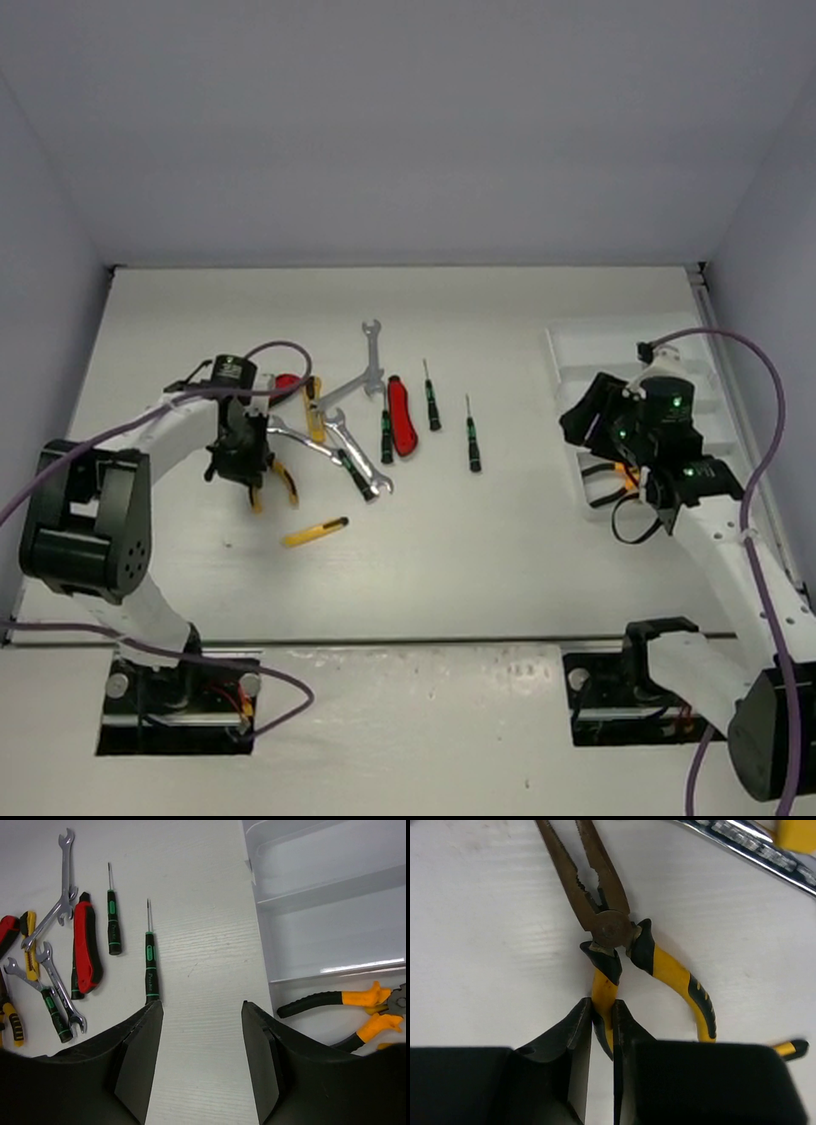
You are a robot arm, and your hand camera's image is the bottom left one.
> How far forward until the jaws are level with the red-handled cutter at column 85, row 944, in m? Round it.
0.18 meters.
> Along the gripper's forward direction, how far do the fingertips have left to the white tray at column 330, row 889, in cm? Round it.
13 centimeters.
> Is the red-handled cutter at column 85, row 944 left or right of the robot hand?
Left.
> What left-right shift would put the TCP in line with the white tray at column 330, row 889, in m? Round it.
0.12 meters to the right.
